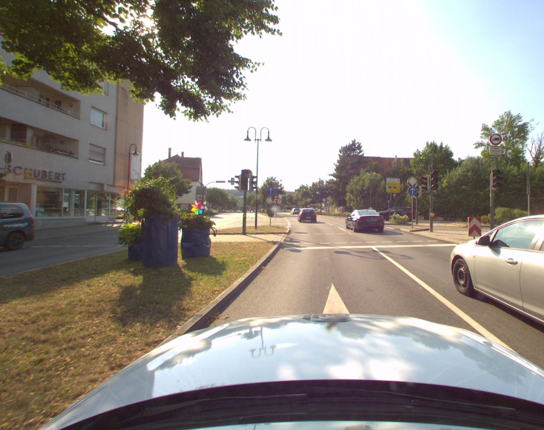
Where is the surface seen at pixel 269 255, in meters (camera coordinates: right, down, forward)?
(-0.01, 1.18, 8.83)

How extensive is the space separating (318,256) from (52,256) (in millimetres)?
8519

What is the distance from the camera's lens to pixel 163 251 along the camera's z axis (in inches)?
288

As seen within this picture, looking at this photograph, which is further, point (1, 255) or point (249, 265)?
point (1, 255)

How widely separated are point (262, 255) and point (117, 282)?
12.5 ft

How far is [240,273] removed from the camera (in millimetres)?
6529

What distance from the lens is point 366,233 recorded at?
52.2 ft

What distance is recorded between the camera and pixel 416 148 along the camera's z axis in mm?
49798

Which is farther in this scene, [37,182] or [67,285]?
[37,182]

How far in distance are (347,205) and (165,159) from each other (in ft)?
127

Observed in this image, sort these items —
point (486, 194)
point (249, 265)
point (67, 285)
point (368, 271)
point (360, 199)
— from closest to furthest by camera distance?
point (67, 285) < point (368, 271) < point (249, 265) < point (486, 194) < point (360, 199)

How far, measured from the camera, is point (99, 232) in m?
21.1

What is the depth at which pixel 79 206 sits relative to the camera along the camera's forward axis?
2466 cm

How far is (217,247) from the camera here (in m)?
11.0

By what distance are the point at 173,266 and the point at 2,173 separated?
1613 centimetres

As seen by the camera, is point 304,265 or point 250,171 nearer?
point 304,265

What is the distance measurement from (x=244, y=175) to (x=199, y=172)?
2029 inches

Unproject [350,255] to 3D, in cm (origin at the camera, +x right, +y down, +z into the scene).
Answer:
(246, 125, 863)

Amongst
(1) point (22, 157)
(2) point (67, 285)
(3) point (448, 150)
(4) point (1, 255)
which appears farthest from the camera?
(3) point (448, 150)

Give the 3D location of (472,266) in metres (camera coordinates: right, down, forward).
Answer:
(3.24, 0.83, 4.22)

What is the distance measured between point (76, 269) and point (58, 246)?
288 inches

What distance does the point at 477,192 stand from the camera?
1099 inches

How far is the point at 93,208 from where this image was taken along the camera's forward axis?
82.5 ft
